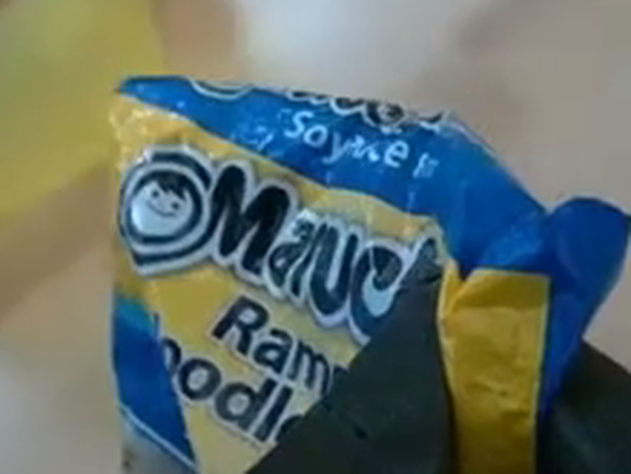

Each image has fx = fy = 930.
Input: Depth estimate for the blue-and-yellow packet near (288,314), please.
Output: 12.0 cm
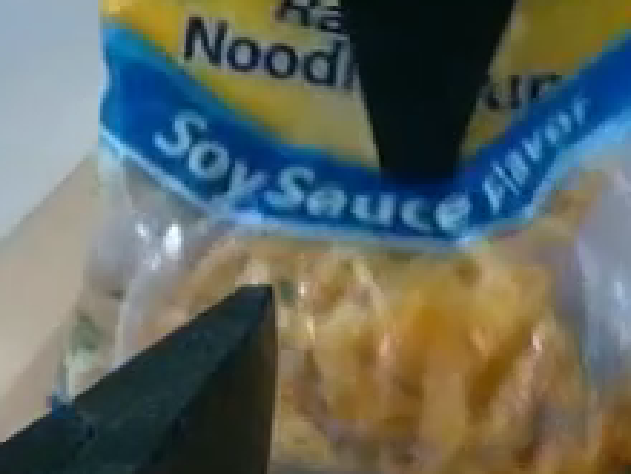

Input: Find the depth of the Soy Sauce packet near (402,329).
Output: 13.2 cm
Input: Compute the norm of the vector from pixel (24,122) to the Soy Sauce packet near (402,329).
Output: 11.9 cm
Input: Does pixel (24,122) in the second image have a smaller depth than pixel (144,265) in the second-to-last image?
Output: No
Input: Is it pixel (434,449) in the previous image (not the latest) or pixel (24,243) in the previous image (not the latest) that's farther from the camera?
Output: Pixel (24,243) in the previous image (not the latest)
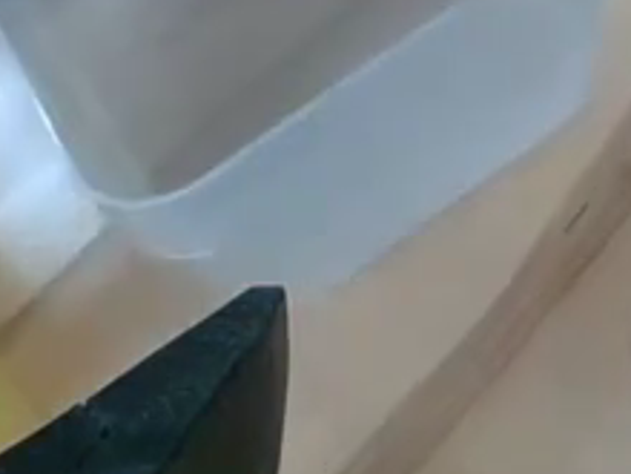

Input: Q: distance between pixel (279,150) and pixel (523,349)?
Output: 7.0 cm
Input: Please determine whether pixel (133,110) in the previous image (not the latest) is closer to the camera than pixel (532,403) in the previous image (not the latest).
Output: No
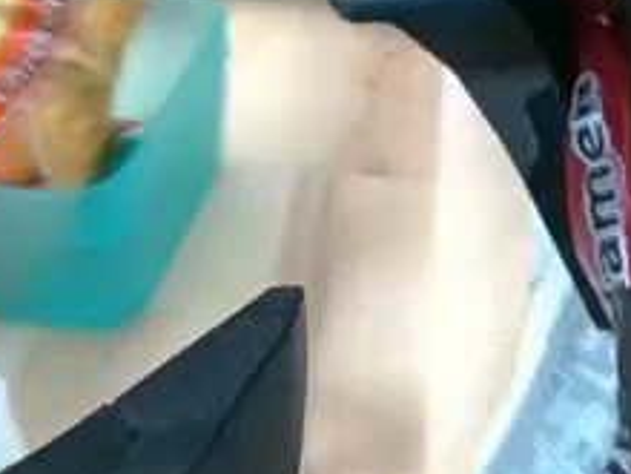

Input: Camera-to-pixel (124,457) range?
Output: 6.8 cm
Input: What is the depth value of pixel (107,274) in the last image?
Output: 30.2 cm
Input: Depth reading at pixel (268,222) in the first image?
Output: 12.4 cm
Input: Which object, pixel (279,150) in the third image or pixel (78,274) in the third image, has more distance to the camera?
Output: Pixel (78,274) in the third image
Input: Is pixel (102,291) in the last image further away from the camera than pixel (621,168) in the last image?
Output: Yes
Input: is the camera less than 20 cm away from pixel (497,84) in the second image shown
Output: Yes
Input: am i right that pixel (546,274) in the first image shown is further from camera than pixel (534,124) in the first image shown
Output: No
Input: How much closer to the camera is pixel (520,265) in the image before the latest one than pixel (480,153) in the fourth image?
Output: 16.8 cm
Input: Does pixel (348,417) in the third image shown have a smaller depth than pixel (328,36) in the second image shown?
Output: No
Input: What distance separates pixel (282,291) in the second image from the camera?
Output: 14.1 cm
